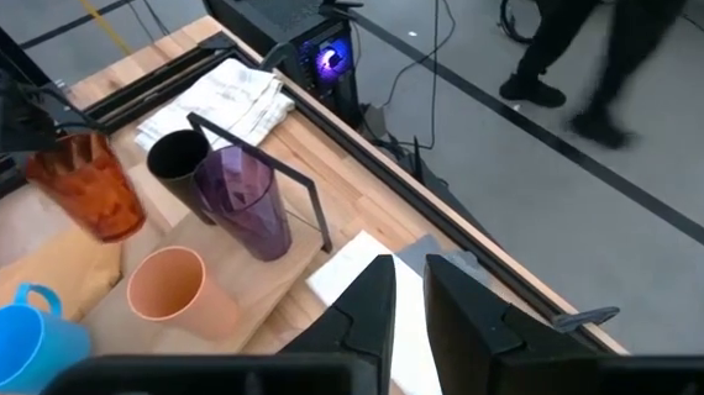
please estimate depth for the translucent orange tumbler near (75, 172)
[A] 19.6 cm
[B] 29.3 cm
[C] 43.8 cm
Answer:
[C]
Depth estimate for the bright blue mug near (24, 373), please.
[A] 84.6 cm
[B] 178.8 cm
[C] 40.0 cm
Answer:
[C]
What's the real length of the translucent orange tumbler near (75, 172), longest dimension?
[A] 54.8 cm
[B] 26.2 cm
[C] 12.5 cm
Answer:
[C]
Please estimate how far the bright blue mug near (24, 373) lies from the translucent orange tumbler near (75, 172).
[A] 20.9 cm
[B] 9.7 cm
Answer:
[A]
